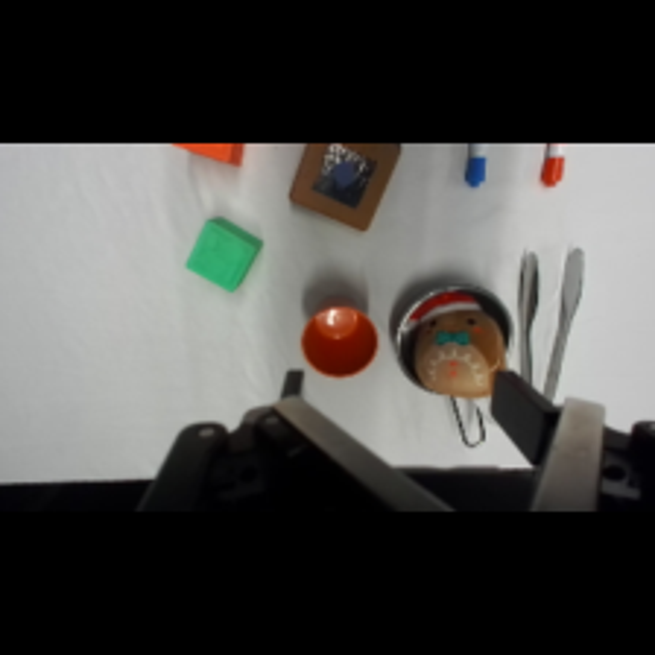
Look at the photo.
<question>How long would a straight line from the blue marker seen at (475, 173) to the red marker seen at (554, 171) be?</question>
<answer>~8.6cm</answer>
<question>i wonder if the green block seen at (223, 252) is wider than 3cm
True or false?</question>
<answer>True</answer>
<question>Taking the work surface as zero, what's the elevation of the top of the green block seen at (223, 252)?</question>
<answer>It reaches 5.3cm.</answer>
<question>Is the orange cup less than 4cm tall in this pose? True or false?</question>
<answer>False</answer>
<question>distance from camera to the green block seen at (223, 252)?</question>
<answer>Close to 37.0cm.</answer>
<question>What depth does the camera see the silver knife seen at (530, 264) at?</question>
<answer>It's roughly 42.8cm from the lens.</answer>
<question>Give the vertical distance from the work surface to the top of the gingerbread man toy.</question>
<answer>It reaches 9.5cm.</answer>
